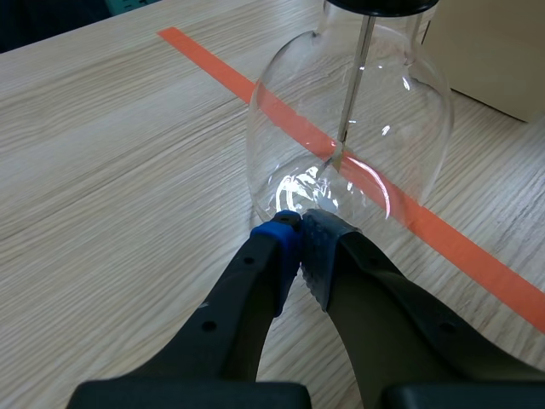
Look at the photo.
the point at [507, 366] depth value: 6.7 cm
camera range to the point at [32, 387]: 14.4 cm
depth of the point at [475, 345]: 7.3 cm
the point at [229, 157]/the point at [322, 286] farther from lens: The point at [229, 157]
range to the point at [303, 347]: 15.1 cm
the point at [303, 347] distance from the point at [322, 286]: 4.0 cm
